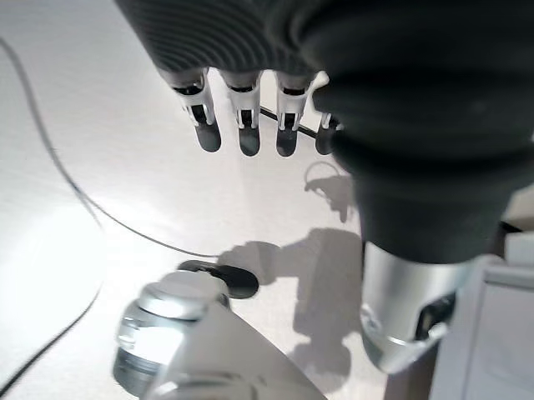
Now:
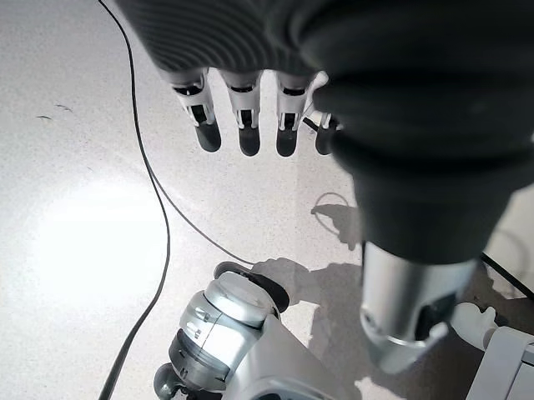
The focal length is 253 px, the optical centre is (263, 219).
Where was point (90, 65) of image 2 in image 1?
out of view
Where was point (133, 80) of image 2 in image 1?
[32, 94]
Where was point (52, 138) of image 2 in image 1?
out of view
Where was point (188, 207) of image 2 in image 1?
[129, 216]
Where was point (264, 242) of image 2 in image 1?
[220, 232]
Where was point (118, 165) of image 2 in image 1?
[40, 190]
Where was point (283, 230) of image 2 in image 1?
[236, 215]
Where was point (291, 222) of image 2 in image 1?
[243, 205]
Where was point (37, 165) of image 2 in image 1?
out of view
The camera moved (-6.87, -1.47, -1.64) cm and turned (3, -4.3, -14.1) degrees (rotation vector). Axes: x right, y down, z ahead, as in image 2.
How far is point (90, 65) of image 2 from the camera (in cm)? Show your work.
Same point in image 1: out of view, so can't triangulate
Depth ~ 65.4 cm
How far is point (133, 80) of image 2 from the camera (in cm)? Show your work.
Same point in image 1: (32, 94)
Lens distortion: small
Corrected for the turn = (32, 94) rotated by (-3, 4.3, 14.1) degrees = (102, 71)
Parallax in x = 102 - 133 = -31 px
Pixels from centre = 102 - 263 = -161 px
Depth = (focal length * move right - pixels from centre * move ahead) / parallax = (253 * (-6.87) - (-161) * (-1.64)) / (-31) = (-1738.11 - 264.04) / (-31) = -2002.15 / (-31) = 64.6 cm
